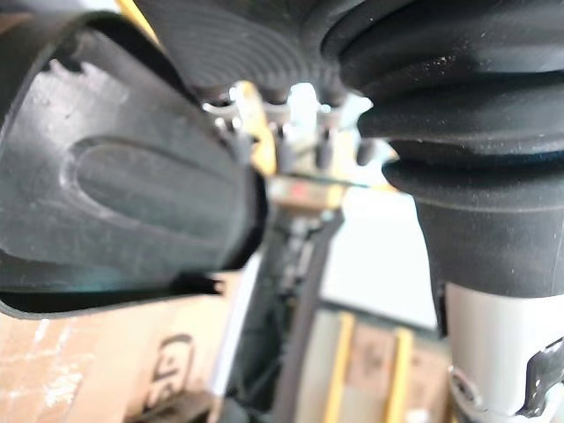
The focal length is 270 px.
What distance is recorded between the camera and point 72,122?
4.79 inches

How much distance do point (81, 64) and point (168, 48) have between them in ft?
0.251

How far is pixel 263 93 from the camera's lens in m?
0.121

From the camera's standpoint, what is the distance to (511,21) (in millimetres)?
39

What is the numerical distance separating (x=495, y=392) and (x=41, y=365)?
0.631 feet

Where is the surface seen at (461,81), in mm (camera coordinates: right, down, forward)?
(30, -24, 47)

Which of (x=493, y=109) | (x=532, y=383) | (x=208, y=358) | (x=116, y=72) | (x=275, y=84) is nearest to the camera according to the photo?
(x=493, y=109)

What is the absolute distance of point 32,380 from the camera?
0.129m

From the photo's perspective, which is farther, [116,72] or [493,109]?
[116,72]

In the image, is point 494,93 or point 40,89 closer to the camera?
point 494,93

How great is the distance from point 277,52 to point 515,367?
0.335 feet

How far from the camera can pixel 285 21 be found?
2.61 inches

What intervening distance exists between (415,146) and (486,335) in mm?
48

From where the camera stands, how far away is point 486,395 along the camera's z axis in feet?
0.233

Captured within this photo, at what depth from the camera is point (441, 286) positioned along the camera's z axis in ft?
0.224

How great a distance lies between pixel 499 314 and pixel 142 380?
0.264 meters

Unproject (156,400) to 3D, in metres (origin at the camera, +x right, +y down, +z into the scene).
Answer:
(-0.127, 0.172, 0.252)

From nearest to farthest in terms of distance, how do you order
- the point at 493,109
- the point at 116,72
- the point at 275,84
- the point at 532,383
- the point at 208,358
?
1. the point at 493,109
2. the point at 532,383
3. the point at 275,84
4. the point at 116,72
5. the point at 208,358

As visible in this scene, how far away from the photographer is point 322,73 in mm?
87

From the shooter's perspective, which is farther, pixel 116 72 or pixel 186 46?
pixel 116 72

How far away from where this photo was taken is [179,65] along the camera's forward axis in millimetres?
84

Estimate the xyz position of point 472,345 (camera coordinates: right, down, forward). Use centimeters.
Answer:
(4.6, 3.2, 6.7)

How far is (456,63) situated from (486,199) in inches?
0.95
